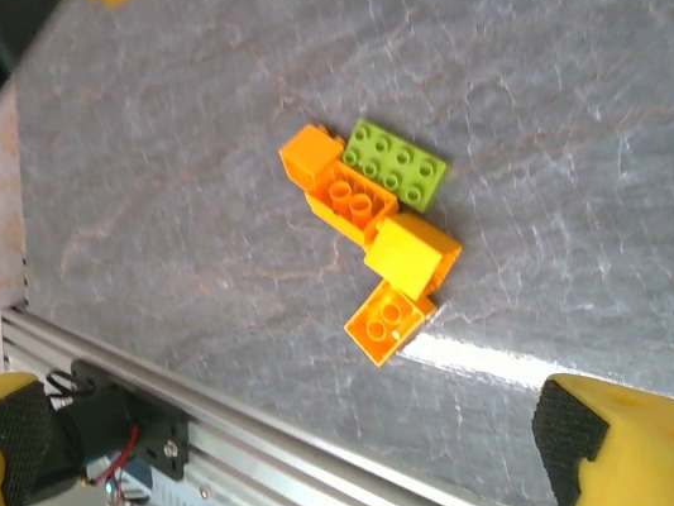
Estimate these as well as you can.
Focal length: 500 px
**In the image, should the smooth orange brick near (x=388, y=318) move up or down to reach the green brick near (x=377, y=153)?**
up

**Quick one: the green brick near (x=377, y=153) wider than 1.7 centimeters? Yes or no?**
yes

